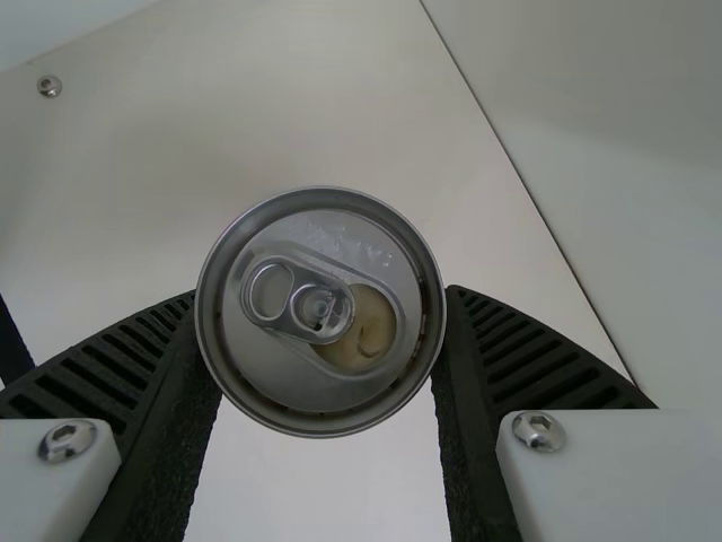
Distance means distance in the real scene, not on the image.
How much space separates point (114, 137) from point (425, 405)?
0.237 m

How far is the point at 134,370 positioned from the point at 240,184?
18.7 cm

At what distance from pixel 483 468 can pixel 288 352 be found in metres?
0.047

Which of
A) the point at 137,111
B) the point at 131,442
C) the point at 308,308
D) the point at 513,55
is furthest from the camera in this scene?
the point at 137,111

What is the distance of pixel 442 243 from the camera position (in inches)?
10.20

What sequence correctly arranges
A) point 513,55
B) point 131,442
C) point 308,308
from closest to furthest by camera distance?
point 131,442 < point 308,308 < point 513,55

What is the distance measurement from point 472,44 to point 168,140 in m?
0.183

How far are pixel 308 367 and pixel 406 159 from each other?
7.55 inches

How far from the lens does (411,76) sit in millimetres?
266

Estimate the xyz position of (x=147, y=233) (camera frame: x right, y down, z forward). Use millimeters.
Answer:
(-123, -21, 252)

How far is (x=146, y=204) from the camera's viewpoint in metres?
0.253

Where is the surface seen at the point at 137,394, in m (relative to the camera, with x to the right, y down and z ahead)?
(-0.041, 0.023, 0.080)

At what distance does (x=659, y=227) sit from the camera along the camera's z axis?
222 mm

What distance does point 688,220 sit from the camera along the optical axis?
0.211 m

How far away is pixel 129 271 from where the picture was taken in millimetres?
250

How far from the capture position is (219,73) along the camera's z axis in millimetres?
261

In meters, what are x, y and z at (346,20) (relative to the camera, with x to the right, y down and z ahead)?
(-0.009, -0.151, 0.267)

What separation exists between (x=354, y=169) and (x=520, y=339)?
188 mm

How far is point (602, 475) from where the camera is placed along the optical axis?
0.057 meters

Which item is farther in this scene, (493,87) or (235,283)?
(493,87)

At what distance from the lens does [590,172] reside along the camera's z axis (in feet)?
0.773

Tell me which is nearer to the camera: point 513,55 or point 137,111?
point 513,55

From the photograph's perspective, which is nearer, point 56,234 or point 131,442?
point 131,442
